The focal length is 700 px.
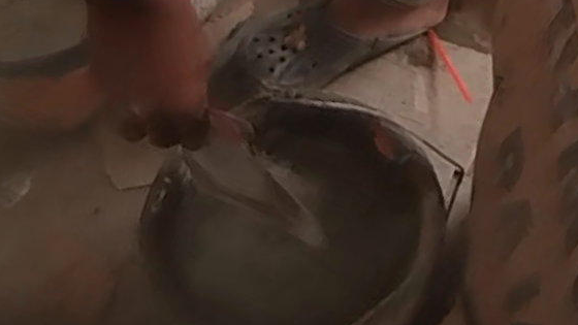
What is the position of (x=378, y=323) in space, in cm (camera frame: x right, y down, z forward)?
(7.2, 12.9, 56.4)

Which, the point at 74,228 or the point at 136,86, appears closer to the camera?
the point at 136,86

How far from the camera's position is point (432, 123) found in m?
0.79

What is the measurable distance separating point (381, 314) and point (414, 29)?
0.38 metres

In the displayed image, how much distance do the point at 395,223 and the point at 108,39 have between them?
32.4 centimetres

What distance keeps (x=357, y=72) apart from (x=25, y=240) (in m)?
0.41

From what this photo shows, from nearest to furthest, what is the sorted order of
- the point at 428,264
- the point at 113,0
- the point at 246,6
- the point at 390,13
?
the point at 113,0 → the point at 428,264 → the point at 390,13 → the point at 246,6

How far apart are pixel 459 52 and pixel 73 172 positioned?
0.47 metres

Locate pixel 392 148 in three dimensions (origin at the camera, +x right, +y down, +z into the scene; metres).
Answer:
(0.095, -0.013, 0.636)

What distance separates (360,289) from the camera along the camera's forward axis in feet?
2.06

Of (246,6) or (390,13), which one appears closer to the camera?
(390,13)

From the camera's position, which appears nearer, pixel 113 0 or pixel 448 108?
pixel 113 0

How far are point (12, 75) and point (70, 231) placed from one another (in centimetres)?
17.6

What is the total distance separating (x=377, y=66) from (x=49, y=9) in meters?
0.37

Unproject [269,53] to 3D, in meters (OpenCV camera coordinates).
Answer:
(-0.021, -0.124, 0.795)

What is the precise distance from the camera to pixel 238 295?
2.106 feet

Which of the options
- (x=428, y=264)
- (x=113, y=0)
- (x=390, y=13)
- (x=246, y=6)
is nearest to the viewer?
(x=113, y=0)

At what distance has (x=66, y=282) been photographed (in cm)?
76.5

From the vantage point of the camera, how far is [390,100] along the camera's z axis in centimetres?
81.2

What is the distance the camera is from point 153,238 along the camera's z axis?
0.62 m

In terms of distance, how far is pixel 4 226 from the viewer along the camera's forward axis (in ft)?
2.62

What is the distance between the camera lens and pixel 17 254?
2.549 feet

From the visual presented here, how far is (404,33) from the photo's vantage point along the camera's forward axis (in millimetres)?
806
